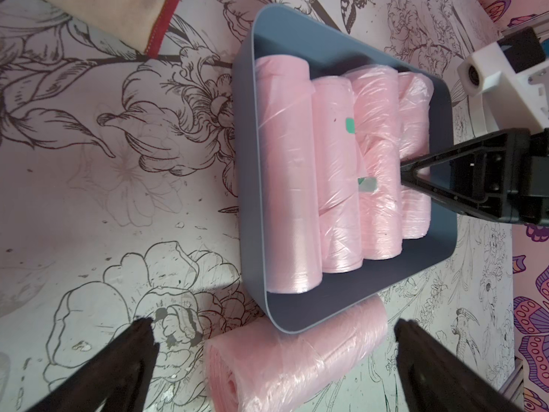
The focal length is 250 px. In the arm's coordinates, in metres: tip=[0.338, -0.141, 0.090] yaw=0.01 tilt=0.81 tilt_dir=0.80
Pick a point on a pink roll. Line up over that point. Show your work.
Pink roll: pixel (270, 368)
Going straight down, the gripper lands at: (203, 284)
Offset right in the image ≈ 0.022 m
Offset up in the image ≈ -0.035 m
Image right, in the arm's axes = (cos(yaw), sin(yaw)) = (cos(0.01), sin(0.01)) = (1.000, 0.010)
Image up, in the arm's axes = (-sin(yaw), cos(yaw)) = (-0.010, 1.000)
Move = offset right * image right + offset up * image up = 0.022 * (1.000, 0.010) + (-0.035) * (-0.010, 1.000) = (0.022, -0.035) m
Target = tip + move = (0.338, -0.141) + (0.022, -0.035) = (0.360, -0.176) m
Distance to move = sqrt(0.022^2 + (-0.035)^2) = 0.041 m
Lined up to begin with (within 0.02 m)? 0.041 >= 0.02, so no
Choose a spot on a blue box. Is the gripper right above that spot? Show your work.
Blue box: pixel (285, 32)
Going straight down, the gripper lands at: (203, 284)
Offset right in the image ≈ 0.042 m
Offset up in the image ≈ 0.155 m
Image right, in the arm's axes = (cos(yaw), sin(yaw)) = (cos(0.01), sin(0.01)) = (1.000, 0.010)
Image up, in the arm's axes = (-sin(yaw), cos(yaw)) = (-0.010, 1.000)
Move = offset right * image right + offset up * image up = 0.042 * (1.000, 0.010) + 0.155 * (-0.010, 1.000) = (0.040, 0.155) m
Target = tip + move = (0.338, -0.141) + (0.040, 0.155) = (0.378, 0.014) m
Distance to move = sqrt(0.040^2 + 0.155^2) = 0.160 m
Lined up (within 0.02 m)? 0.160 >= 0.02, so no
